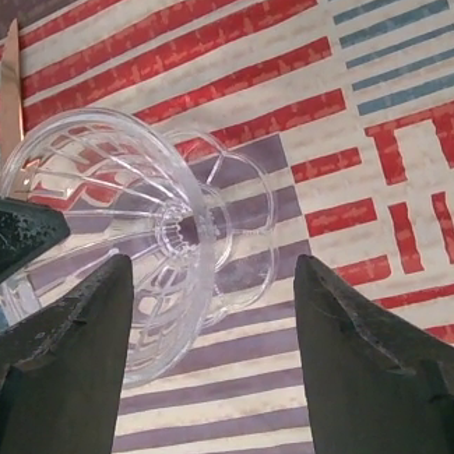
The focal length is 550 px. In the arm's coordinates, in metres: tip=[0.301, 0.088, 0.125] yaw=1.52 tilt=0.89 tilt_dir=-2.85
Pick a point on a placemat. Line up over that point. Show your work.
Placemat: pixel (345, 21)
Spot straight below the gripper: (305, 222)
Error right in the image ≈ 0.017 m
Error up in the image ≈ 0.091 m
Image right, in the arm's axes = (cos(yaw), sin(yaw)) = (cos(1.52), sin(1.52)) = (0.051, 0.999)
Image up, in the arm's axes = (-sin(yaw), cos(yaw)) = (-0.999, 0.051)
Move = error right × image right + error up × image up = 0.017 × (0.051, 0.999) + 0.091 × (-0.999, 0.051) = (-0.090, 0.022) m
Goal = tip + move = (0.301, 0.088) + (-0.090, 0.022) = (0.211, 0.110) m
Distance to move = √((-0.090)² + 0.022²) = 0.093 m
Lined up already (within 0.02 m)? 0.093 ≥ 0.02, so no
